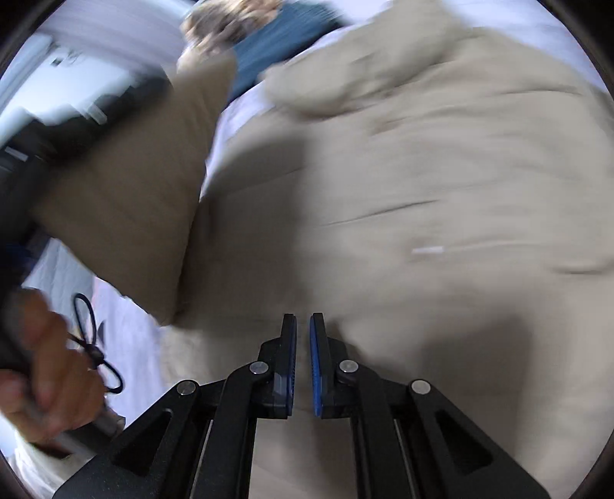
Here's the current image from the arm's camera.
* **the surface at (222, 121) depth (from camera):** 14.7in.
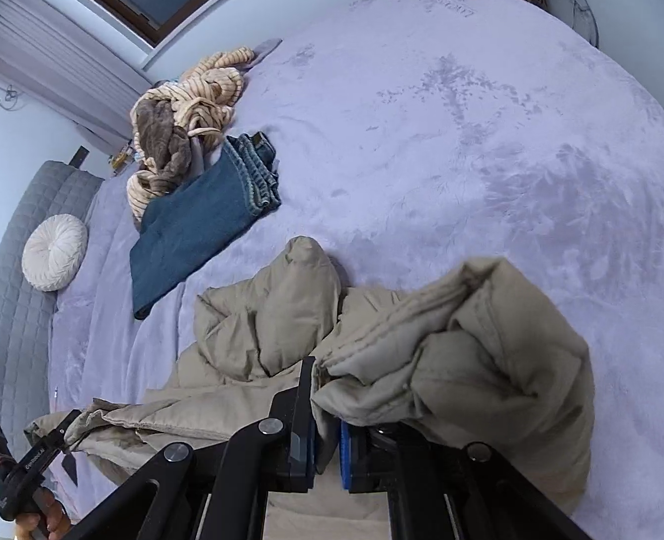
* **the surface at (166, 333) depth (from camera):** 20.8in.
